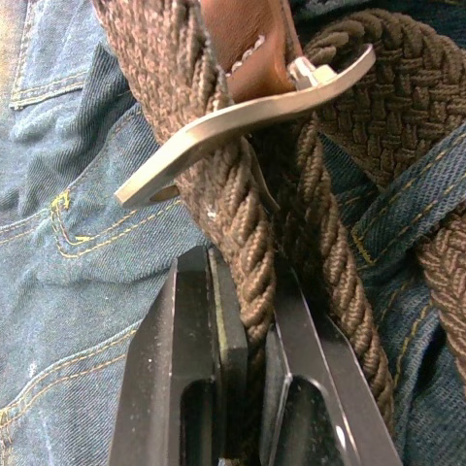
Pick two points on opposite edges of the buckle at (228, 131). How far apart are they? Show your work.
Physical span ≈ 5.9 cm
Edges: (117, 199), (370, 45)
Span in pixels = √((370 - 117)² + (199 - 45)²) = 296 px
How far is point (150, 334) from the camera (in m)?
0.062
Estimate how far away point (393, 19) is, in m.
0.079
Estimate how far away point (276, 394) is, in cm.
5.9
